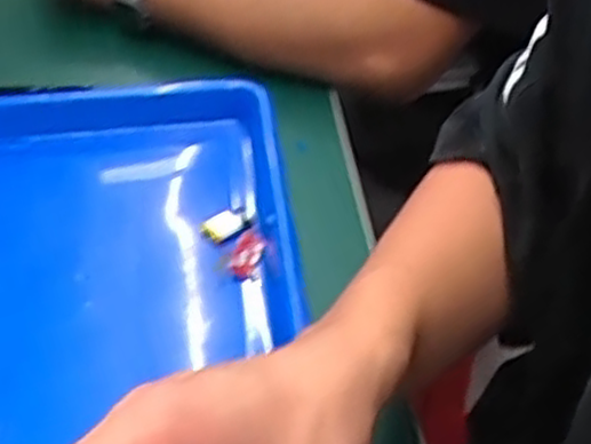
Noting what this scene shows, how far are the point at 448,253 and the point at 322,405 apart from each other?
0.140m

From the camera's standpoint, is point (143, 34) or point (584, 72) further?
point (143, 34)

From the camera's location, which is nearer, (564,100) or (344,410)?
(344,410)

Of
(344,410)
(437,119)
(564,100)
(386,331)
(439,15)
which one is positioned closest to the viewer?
(344,410)

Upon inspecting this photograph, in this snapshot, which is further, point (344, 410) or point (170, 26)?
point (170, 26)

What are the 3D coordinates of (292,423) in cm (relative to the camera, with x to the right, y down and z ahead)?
(-0.1, 6.4, 26.7)

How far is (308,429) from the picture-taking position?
0.884 ft

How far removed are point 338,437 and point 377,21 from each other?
39.0cm

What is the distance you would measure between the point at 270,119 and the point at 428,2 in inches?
5.56

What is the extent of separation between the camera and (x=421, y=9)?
1.942 feet

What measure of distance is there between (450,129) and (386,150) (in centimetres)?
32.6

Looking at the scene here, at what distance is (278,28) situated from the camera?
62.8 centimetres

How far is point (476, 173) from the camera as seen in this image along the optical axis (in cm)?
43.9

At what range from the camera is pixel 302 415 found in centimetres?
27.0

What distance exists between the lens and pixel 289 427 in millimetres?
266

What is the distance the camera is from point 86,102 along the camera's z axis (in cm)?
59.5

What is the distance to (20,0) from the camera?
2.322 ft

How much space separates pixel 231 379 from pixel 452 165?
0.223 m

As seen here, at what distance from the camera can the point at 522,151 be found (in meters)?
0.394

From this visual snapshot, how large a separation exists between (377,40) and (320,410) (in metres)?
0.380

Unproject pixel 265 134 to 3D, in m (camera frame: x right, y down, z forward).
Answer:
(-0.020, -0.060, 0.572)

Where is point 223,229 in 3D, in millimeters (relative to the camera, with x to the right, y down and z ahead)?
(-44, 5, 517)

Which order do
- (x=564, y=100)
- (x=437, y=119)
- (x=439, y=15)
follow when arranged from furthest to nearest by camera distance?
(x=437, y=119) → (x=439, y=15) → (x=564, y=100)
